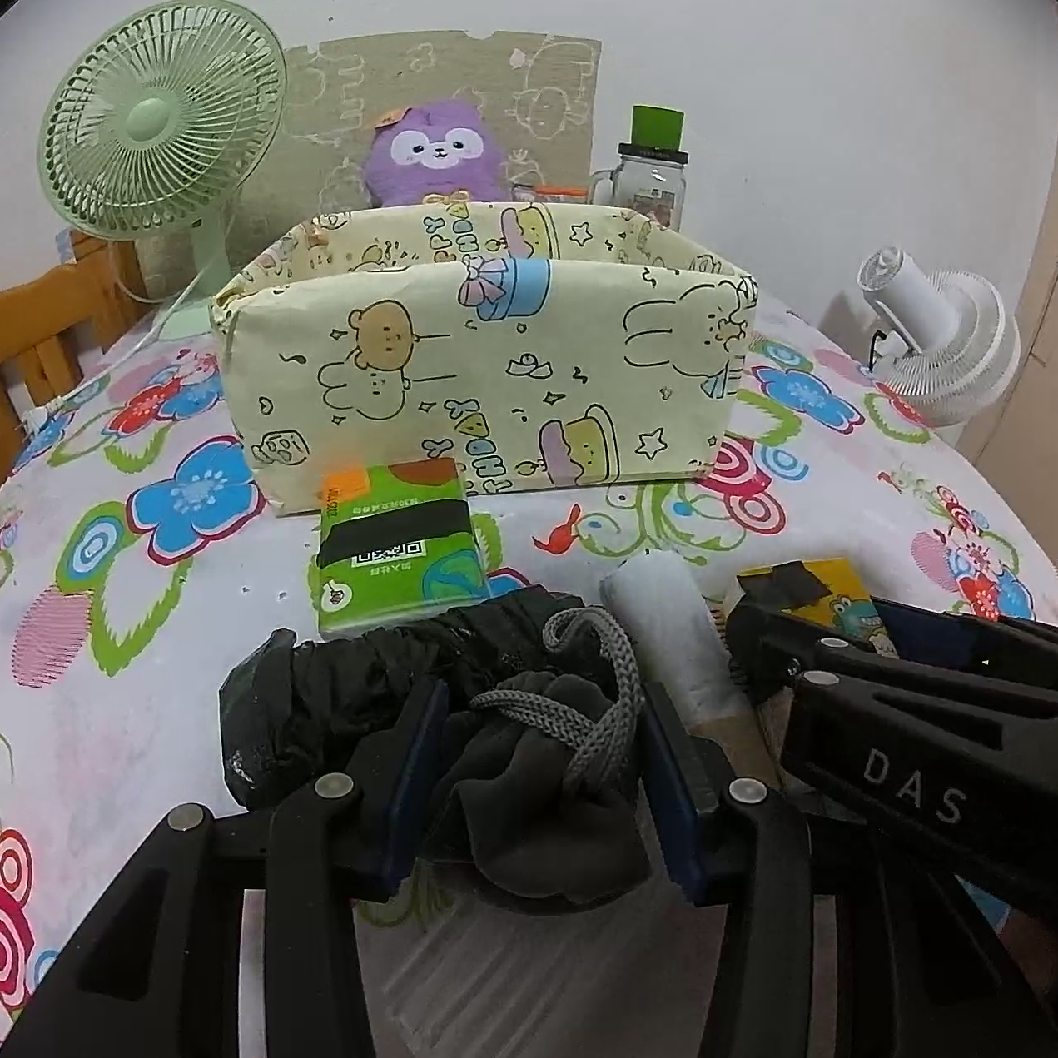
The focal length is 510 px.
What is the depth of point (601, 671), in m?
0.12
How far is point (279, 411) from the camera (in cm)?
15.3
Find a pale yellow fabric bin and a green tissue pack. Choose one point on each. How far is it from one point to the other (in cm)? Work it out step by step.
Pale yellow fabric bin: pixel (480, 384), depth ≈ 16.6 cm
Green tissue pack: pixel (397, 549), depth ≈ 15.6 cm
Offset in the image plane ≈ 6.1 cm
Depth offset = 16.6 - 15.6 = 1.0 cm
Straight-line distance = √(offset in the image plane² + depth offset²) = √(6.1² + 1.0²) = 6.2 cm
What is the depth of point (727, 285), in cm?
15.2
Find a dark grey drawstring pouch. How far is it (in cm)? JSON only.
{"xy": [548, 817], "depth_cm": 8.6}
